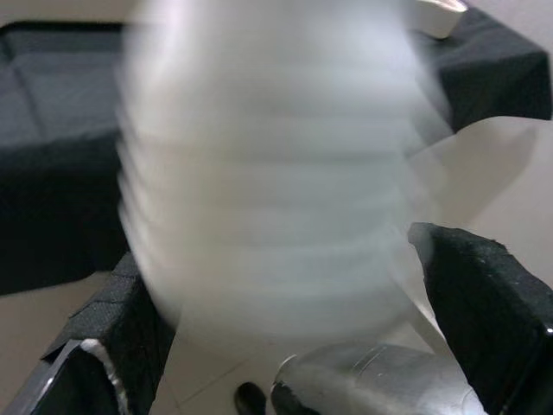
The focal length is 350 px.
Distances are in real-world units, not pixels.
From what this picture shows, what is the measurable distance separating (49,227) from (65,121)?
0.189ft

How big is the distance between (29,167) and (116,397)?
14.7cm

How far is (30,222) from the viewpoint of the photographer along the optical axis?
18.2 centimetres

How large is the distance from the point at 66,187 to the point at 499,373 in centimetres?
19.7

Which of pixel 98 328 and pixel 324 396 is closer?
pixel 98 328

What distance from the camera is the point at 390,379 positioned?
28.0 centimetres

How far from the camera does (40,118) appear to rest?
0.18 m

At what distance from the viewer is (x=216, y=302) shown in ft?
0.22

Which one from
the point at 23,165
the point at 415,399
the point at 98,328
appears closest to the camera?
the point at 98,328

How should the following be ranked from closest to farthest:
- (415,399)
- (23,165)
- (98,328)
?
(98,328) → (23,165) → (415,399)

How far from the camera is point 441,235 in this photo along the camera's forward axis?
90mm

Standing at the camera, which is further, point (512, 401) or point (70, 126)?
point (70, 126)

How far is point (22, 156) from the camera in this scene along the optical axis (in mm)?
165

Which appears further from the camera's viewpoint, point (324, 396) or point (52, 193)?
point (324, 396)

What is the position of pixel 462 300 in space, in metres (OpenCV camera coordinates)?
(0.041, 0.021, 0.079)

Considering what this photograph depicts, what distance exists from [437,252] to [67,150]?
0.17m

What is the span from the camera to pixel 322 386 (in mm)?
318

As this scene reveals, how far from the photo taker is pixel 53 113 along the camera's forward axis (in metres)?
0.19

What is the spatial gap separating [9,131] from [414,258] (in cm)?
19.1

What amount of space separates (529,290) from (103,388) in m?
0.08

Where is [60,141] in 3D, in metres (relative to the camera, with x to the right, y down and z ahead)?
(-0.110, -0.034, 0.176)

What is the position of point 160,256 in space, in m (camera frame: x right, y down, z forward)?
(-0.024, 0.010, 0.072)

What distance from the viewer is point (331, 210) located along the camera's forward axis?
6.4cm
